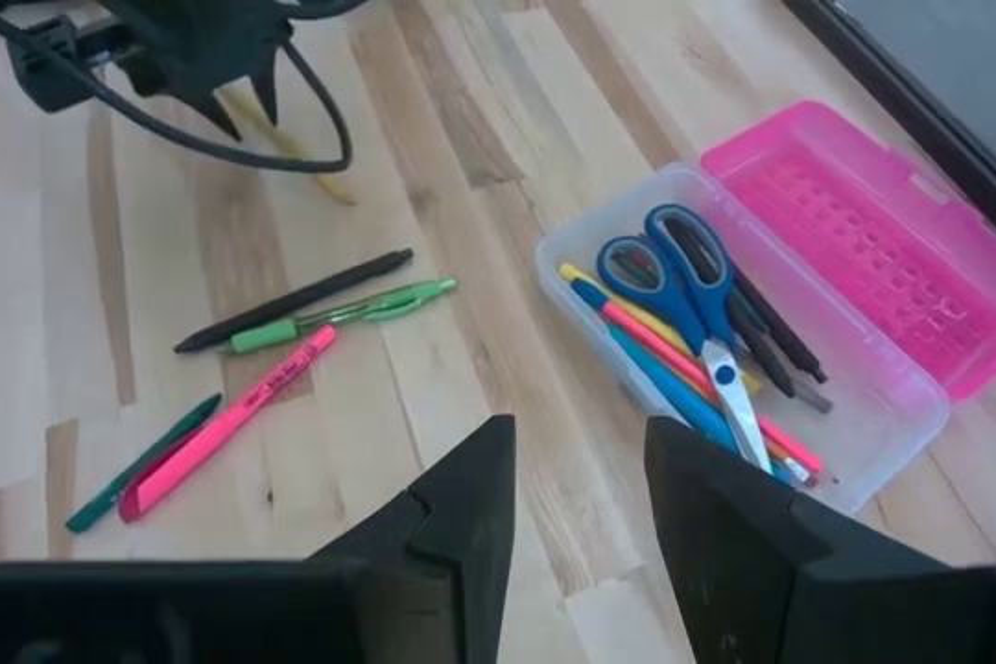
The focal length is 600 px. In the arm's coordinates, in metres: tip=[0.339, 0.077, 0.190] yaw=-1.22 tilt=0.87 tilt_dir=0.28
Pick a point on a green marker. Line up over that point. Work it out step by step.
Green marker: at (100, 506)
Going straight down, the gripper lands at: (509, 580)
Error right in the image ≈ -0.201 m
Error up in the image ≈ 0.030 m
Image right, in the arm's axes = (cos(yaw), sin(yaw)) = (cos(-1.22), sin(-1.22)) = (0.344, -0.939)
Image up, in the arm's axes = (-sin(yaw), cos(yaw)) = (0.939, 0.344)
Move = error right × image right + error up × image up = -0.201 × (0.344, -0.939) + 0.030 × (0.939, 0.344) = (-0.041, 0.199) m
Target = tip + move = (0.339, 0.077) + (-0.041, 0.199) = (0.298, 0.276) m
Length of the move = √((-0.041)² + 0.199²) = 0.203 m
Lined up before the move (within 0.02 m)? 0.203 ≥ 0.02, so no
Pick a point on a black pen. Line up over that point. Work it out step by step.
Black pen: at (279, 307)
Going straight down, the gripper lands at: (509, 580)
Error right in the image ≈ -0.139 m
Error up in the image ≈ 0.148 m
Image right, in the arm's axes = (cos(yaw), sin(yaw)) = (cos(-1.22), sin(-1.22)) = (0.344, -0.939)
Image up, in the arm's axes = (-sin(yaw), cos(yaw)) = (0.939, 0.344)
Move = error right × image right + error up × image up = -0.139 × (0.344, -0.939) + 0.148 × (0.939, 0.344) = (0.091, 0.181) m
Target = tip + move = (0.339, 0.077) + (0.091, 0.181) = (0.430, 0.258) m
Length of the move = √(0.091² + 0.181²) = 0.203 m
Lined up before the move (within 0.02 m)? 0.203 ≥ 0.02, so no
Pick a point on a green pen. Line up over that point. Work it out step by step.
Green pen: at (382, 307)
Going straight down, the gripper lands at: (509, 580)
Error right in the image ≈ -0.079 m
Error up in the image ≈ 0.150 m
Image right, in the arm's axes = (cos(yaw), sin(yaw)) = (cos(-1.22), sin(-1.22)) = (0.344, -0.939)
Image up, in the arm's axes = (-sin(yaw), cos(yaw)) = (0.939, 0.344)
Move = error right × image right + error up × image up = -0.079 × (0.344, -0.939) + 0.150 × (0.939, 0.344) = (0.114, 0.126) m
Target = tip + move = (0.339, 0.077) + (0.114, 0.126) = (0.453, 0.203) m
Length of the move = √(0.114² + 0.126²) = 0.170 m
Lined up before the move (within 0.02 m)? 0.170 ≥ 0.02, so no
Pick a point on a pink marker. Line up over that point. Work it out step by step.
Pink marker: at (148, 489)
Going straight down, the gripper lands at: (509, 580)
Error right in the image ≈ -0.179 m
Error up in the image ≈ 0.038 m
Image right, in the arm's axes = (cos(yaw), sin(yaw)) = (cos(-1.22), sin(-1.22)) = (0.344, -0.939)
Image up, in the arm's axes = (-sin(yaw), cos(yaw)) = (0.939, 0.344)
Move = error right × image right + error up × image up = -0.179 × (0.344, -0.939) + 0.038 × (0.939, 0.344) = (-0.026, 0.181) m
Target = tip + move = (0.339, 0.077) + (-0.026, 0.181) = (0.313, 0.258) m
Length of the move = √((-0.026)² + 0.181²) = 0.183 m
Lined up before the move (within 0.02 m)? 0.183 ≥ 0.02, so no
